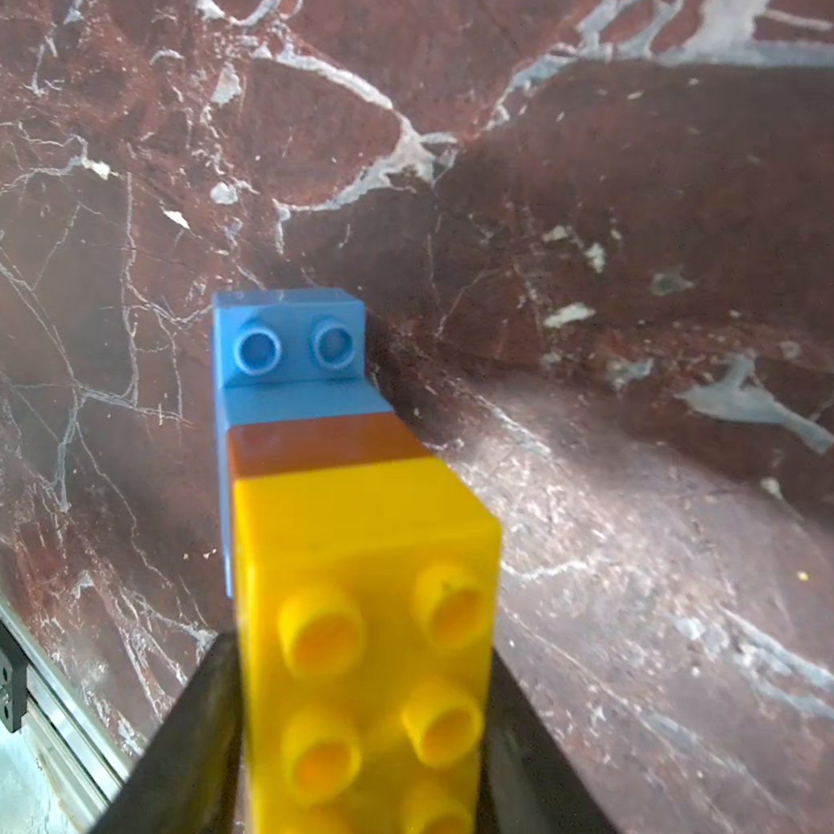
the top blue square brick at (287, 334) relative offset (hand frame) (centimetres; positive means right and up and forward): (-1, 4, 4)
